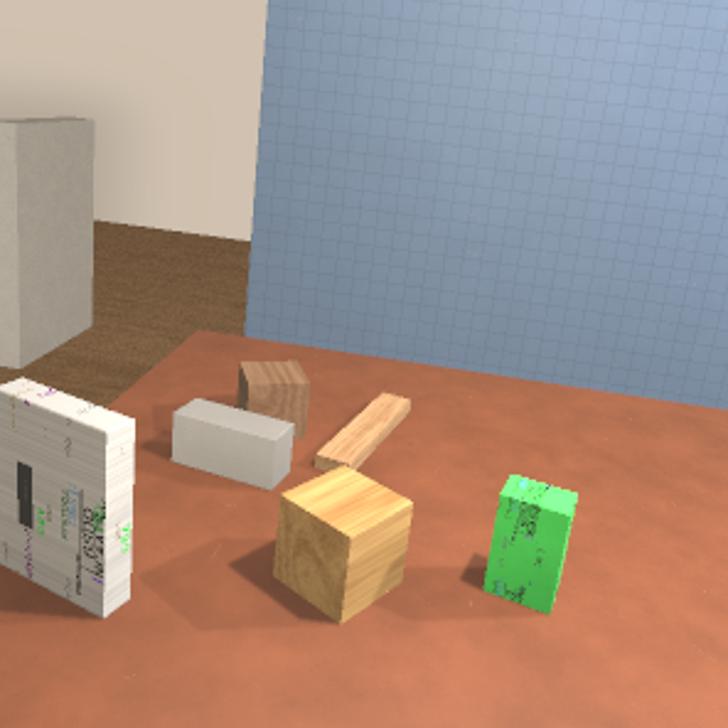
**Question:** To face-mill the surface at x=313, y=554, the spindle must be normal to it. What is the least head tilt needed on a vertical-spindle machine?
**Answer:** approx. 90 deg

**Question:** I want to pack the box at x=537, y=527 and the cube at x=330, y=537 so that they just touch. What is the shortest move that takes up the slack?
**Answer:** approx. 6 cm

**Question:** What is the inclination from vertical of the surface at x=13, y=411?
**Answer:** approx. 1 deg

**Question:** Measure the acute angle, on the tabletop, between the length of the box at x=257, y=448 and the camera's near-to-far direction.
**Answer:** approx. 73 deg

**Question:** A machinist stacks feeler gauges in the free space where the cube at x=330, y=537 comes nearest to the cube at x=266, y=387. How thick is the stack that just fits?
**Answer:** approx. 16 cm

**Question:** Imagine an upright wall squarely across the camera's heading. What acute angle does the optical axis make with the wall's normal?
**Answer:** approx. 21 deg

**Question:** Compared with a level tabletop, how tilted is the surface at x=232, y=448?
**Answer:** approx. 90 deg

